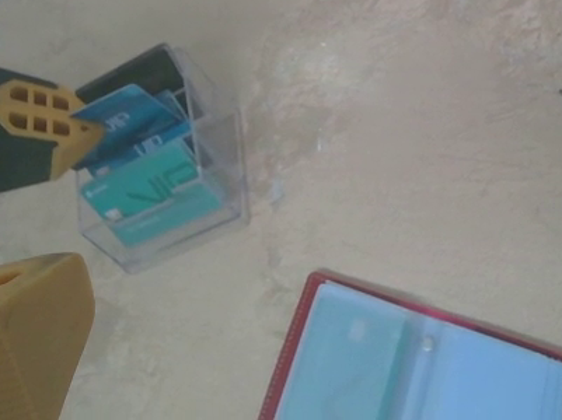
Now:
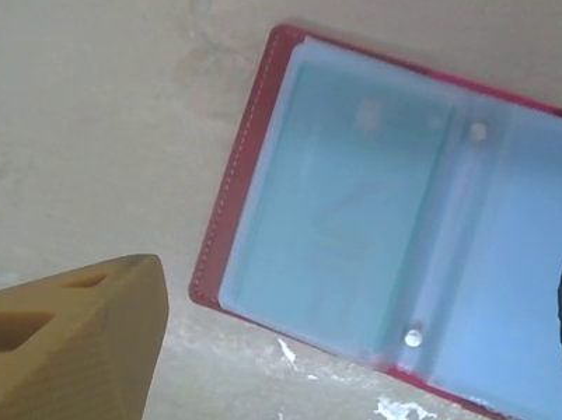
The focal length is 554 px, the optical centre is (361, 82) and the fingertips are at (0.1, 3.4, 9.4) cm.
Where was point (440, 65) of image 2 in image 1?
[407, 297]
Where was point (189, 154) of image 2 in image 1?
[258, 361]
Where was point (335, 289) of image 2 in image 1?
out of view
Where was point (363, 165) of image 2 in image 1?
[352, 367]
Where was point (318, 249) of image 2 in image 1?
out of view
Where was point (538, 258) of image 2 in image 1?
out of view
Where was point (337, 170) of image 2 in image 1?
[336, 369]
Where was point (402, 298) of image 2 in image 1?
out of view
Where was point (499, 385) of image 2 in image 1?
out of view
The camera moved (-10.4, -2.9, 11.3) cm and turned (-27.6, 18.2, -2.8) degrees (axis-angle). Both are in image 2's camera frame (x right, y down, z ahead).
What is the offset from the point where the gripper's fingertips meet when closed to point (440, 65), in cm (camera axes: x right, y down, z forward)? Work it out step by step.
Same point in image 1: (407, 297)
Lens distortion: small
With the camera's turn undone = (407, 297) rotated by (27.6, -18.2, 2.8) degrees = (224, 17)
Shift in x = 224 - 440 = -216 px
Pixels from centre = 224 - 361 = -137 px
Depth = (focal length * move right - pixels from centre * move ahead) / shift = (554 * (-10.4) - (-137) * 11.3) / (-216) = (-5761.6 - (-1548.1)) / (-216) = -4213.5 / (-216) = 19.5 cm
Right of the camera = (x - centre x) * depth / focal length = (440 - 361) * 19.5 / 554 = 2.8 cm
Down from the camera = (y - centre y) * depth / focal length = (65 - 82) * 19.5 / 554 = -0.6 cm
From the fingertips = (right, down, depth) - fingertips = (2.8, -0.6, 19.5) - (0.1, 3.4, 9.4) = (2.7, -4.0, 10.1) cm
Is that point where the fingertips would close? no
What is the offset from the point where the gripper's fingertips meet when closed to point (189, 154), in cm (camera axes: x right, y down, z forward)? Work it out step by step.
Same point in image 1: (258, 361)
Lens distortion: small
With the camera's turn undone = (258, 361) rotated by (27.6, -18.2, 2.8) degrees = (71, 76)
Shift in x = 71 - 189 = -118 px
Pixels from centre = 71 - 361 = -290 px
Depth = (focal length * move right - pixels from centre * move ahead) / shift = (554 * (-10.4) - (-290) * 11.3) / (-118) = (-5761.6 - (-3277)) / (-118) = -2484.6 / (-118) = 21.1 cm
Right of the camera = (x - centre x) * depth / focal length = (189 - 361) * 21.1 / 554 = -6.6 cm
Down from the camera = (y - centre y) * depth / focal length = (154 - 82) * 21.1 / 554 = 2.7 cm
From the fingertips = (right, down, depth) - fingertips = (-6.6, 2.7, 21.1) - (0.1, 3.4, 9.4) = (-6.7, -0.7, 11.7) cm
Is that point where the fingertips would close? no
